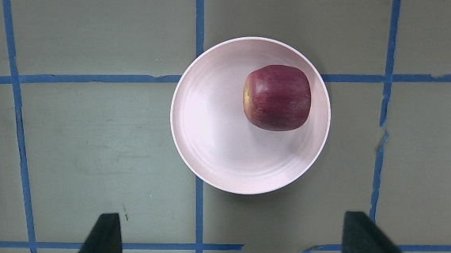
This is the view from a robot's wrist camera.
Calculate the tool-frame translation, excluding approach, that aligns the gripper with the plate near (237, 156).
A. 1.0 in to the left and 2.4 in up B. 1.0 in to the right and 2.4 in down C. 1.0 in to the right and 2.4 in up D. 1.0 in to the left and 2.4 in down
B.
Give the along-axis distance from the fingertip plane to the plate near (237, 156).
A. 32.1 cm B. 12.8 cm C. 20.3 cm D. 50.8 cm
A.
